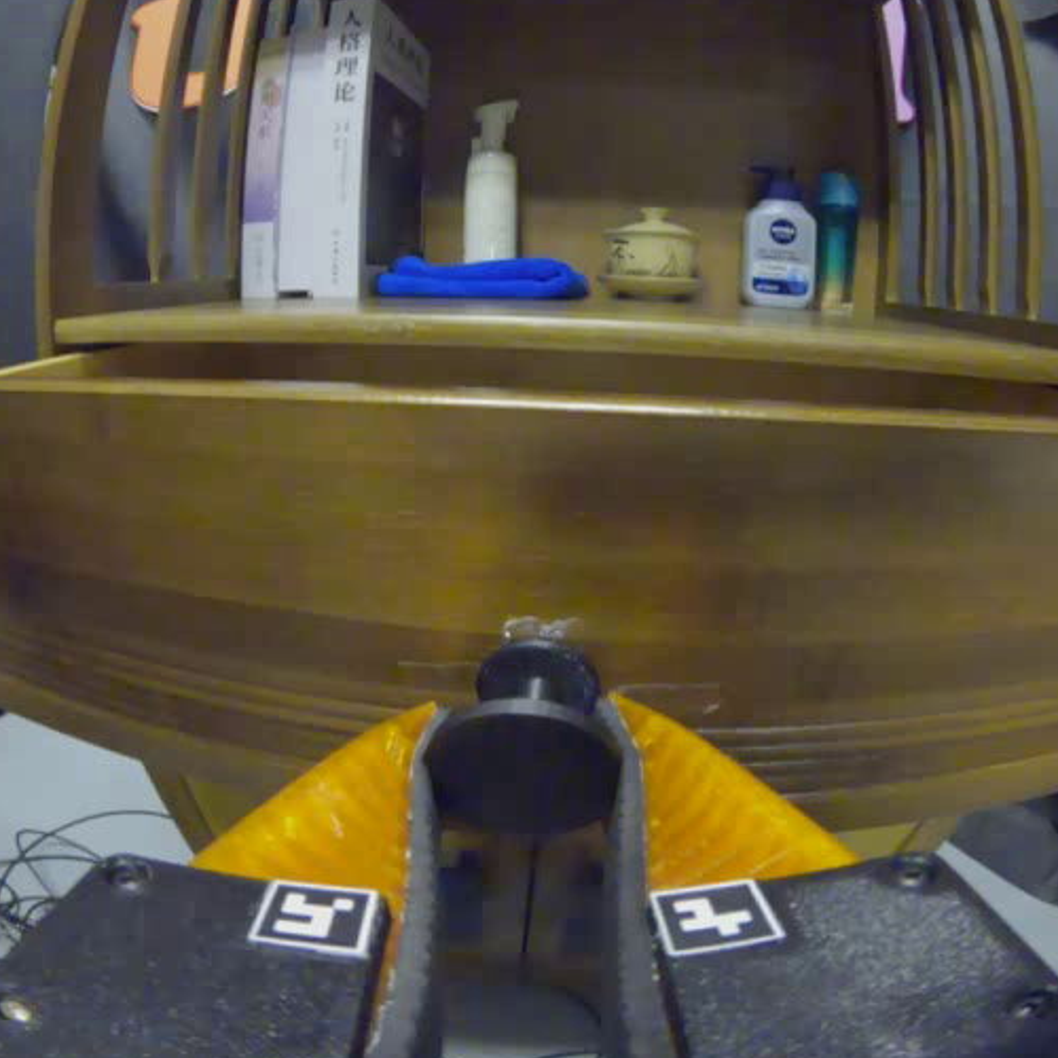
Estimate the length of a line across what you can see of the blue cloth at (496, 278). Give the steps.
Physical span ≈ 15.7 cm
Edge pixels: (379, 277), (585, 280)
Span in the image = √((585 − 379)² + (280 − 277)²) = 206 px
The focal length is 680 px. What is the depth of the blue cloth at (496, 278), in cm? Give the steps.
Depth = focal length × physical span ÷ span in the image = 680 × 15.7 ÷ 206 = 51.8 cm
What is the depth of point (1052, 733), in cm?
14.6
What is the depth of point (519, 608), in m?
0.144
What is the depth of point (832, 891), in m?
0.060
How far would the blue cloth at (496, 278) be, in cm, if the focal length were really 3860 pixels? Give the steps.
Depth = focal length × physical span ÷ span in the image = 3860 × 15.7 ÷ 206 = 294.2 cm
